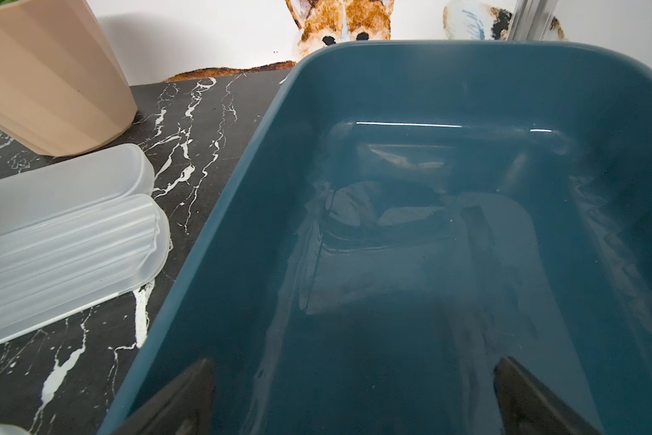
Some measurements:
**Question:** How much space is there between your fingertips and the plant pot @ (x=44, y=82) in cm? A rough figure will do. Return JSON.
**Answer:** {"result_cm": 34}

